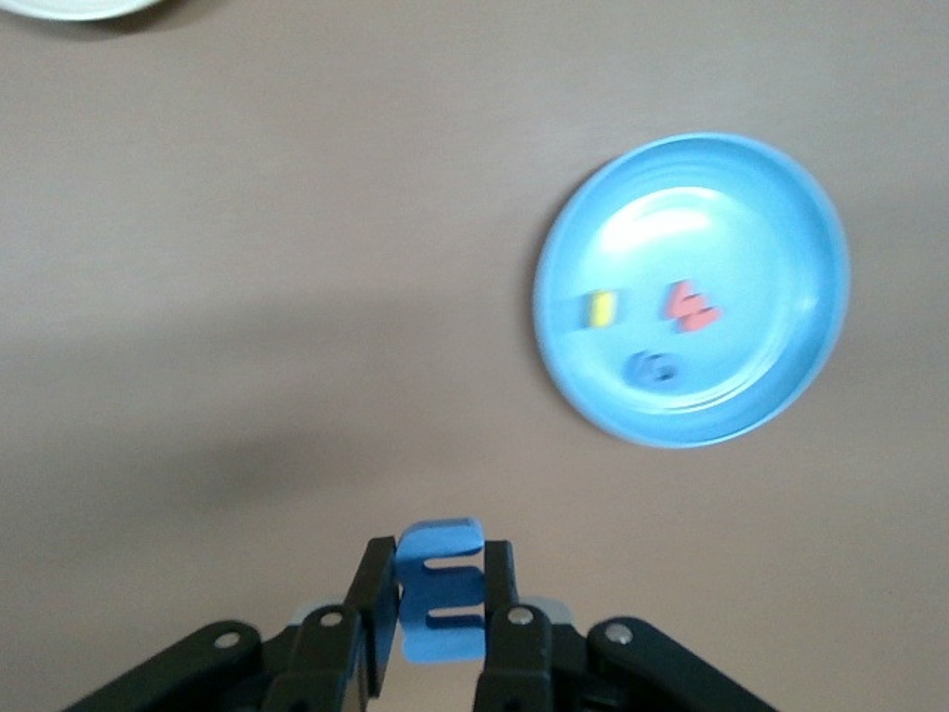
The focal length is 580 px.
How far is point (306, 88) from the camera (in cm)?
34.7
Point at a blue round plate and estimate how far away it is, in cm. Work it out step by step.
Pixel: (693, 273)
Opposite edges: (546, 363), (836, 218)
Size in pixels = sqrt((836 - 546)**2 + (363 - 218)**2) = 324 px
Physical size ~ 20.2 cm
Depth = focal length * physical size / size in pixels = 580 * 20.2 / 324 = 36.2 cm
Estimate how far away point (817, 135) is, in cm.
36.8
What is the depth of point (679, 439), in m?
0.38
